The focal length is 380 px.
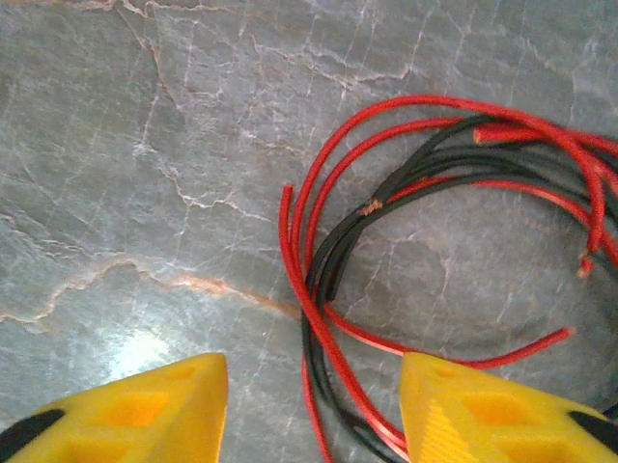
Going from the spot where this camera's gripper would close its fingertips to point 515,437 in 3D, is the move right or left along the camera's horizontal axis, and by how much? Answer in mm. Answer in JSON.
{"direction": "right", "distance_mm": 31}

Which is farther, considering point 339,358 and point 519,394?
point 339,358

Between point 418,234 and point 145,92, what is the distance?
111mm

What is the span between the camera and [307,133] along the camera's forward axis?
134mm

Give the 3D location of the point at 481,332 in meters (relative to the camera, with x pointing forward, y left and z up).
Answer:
(0.138, -0.062, -0.038)

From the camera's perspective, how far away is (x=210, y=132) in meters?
0.135

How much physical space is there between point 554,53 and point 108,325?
0.620ft

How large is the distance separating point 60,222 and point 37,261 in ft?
0.058

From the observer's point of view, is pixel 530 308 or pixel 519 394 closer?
pixel 519 394

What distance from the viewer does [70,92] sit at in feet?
0.443

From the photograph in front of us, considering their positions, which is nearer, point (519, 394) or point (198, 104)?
point (519, 394)

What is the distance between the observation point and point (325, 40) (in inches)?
5.20

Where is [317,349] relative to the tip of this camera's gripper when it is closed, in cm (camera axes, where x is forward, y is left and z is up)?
(4.3, -0.1, -0.9)

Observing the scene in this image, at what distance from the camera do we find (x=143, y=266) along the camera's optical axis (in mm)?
139

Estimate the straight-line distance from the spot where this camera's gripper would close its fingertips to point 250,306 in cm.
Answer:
5.2

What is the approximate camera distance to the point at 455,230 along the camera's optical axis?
13.6 cm

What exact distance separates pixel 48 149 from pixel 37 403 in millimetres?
96

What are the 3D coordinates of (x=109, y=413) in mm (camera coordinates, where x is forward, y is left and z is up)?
(68, 37, -34)

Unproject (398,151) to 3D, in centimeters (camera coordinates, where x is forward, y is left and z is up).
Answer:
(13.4, -3.0, 2.7)

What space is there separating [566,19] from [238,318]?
0.157 m

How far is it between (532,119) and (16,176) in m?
0.181

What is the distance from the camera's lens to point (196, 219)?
0.137m

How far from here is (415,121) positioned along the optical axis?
130 mm

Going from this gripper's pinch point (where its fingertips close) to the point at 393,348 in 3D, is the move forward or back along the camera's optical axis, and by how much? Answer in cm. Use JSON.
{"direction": "forward", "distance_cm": 4.0}

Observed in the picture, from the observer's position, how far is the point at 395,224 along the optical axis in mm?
136
